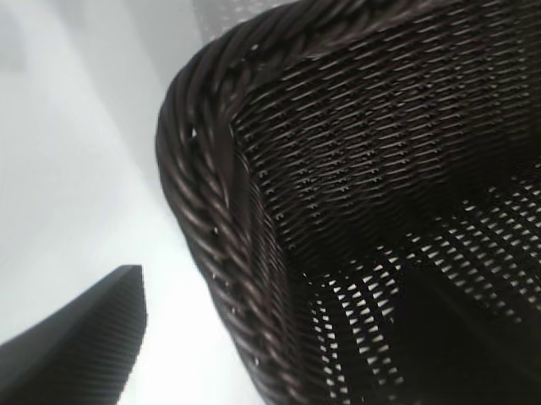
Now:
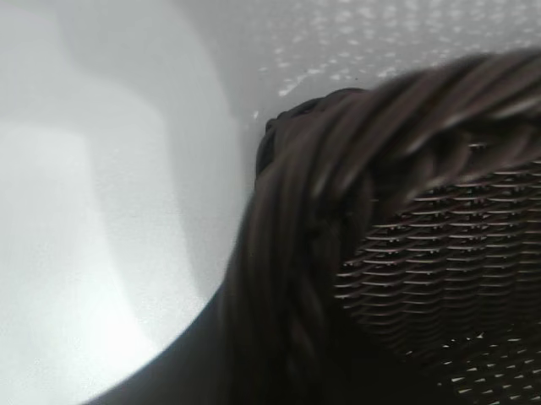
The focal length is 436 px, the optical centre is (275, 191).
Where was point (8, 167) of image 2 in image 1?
[61, 146]
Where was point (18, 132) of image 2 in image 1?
[66, 120]
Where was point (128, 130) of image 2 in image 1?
[144, 112]
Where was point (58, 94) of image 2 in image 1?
[92, 89]
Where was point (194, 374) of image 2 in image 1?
on the gripper
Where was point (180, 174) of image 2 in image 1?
hidden
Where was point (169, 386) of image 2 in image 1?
on the gripper
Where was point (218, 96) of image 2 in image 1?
hidden
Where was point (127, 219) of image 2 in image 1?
[149, 180]
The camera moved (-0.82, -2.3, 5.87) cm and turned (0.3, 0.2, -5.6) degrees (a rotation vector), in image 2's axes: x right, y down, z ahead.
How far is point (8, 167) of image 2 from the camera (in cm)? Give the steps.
In image 1: (61, 146)
Lens distortion: small
With the camera's turn undone = (61, 146) rotated by (-0.3, -0.2, 5.6) degrees = (65, 127)
Parallax in x = 65 − 8 = 57 px
Pixels from centre = 65 − 275 = -210 px
Depth = (focal length × move right − pixels from centre × move ahead) / parallax = (436 × (-0.82) − (-210) × 5.87) / 57 = (-357.52 − (-1232.7)) / 57 = 875.18 / 57 = 15.4 cm
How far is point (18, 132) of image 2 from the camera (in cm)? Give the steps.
In image 1: (66, 120)
Lens distortion: small
With the camera's turn undone = (66, 120) rotated by (-0.3, -0.2, 5.6) degrees = (72, 102)
Parallax in x = 72 − 18 = 54 px
Pixels from centre = 72 − 275 = -203 px
Depth = (focal length × move right − pixels from centre × move ahead) / parallax = (436 × (-0.82) − (-203) × 5.87) / 54 = (-357.52 − (-1191.61)) / 54 = 834.09 / 54 = 15.4 cm
